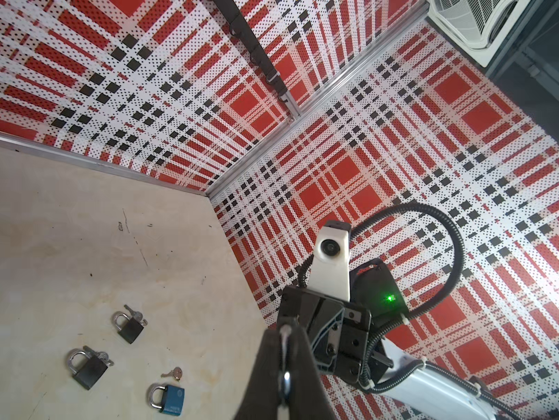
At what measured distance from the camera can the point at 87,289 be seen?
40.8 cm

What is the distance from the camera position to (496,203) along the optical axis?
62.4 centimetres

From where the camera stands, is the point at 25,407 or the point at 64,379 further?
the point at 64,379

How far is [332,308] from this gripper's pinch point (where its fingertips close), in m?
0.164

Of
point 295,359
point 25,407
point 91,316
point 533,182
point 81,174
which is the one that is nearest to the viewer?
point 295,359

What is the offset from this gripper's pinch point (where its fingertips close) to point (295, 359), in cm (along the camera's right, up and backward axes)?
(0.4, 0.6, 1.9)

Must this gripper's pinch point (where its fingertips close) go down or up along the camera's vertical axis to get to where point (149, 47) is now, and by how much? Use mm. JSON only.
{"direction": "up", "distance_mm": 349}

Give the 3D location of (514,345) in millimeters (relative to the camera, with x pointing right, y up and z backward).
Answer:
(592, -320, -587)

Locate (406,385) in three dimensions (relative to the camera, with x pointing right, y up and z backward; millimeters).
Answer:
(178, -231, -330)

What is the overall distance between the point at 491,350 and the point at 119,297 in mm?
878

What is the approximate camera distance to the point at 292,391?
0.212 ft

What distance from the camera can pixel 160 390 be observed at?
414mm

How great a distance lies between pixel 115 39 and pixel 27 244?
35.7 cm

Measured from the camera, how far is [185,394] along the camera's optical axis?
1.453ft

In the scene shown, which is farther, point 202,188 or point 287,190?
point 202,188

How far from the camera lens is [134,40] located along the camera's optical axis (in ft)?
1.466

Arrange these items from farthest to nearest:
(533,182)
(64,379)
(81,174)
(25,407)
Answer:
1. (533,182)
2. (81,174)
3. (64,379)
4. (25,407)

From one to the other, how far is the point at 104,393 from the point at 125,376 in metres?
0.034

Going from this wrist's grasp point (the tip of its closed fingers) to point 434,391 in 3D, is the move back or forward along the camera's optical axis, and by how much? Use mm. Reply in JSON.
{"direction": "forward", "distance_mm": 239}

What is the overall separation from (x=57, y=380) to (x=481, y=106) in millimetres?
1049

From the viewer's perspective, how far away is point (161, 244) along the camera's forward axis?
0.595m

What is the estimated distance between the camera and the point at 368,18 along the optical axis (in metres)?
0.670

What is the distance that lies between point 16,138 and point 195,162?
1.340 feet

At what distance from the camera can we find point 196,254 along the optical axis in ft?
2.220

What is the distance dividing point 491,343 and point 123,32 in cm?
105.3

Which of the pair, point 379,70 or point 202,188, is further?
point 202,188

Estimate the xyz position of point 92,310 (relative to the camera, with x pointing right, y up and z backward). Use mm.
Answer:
(-309, -156, -398)
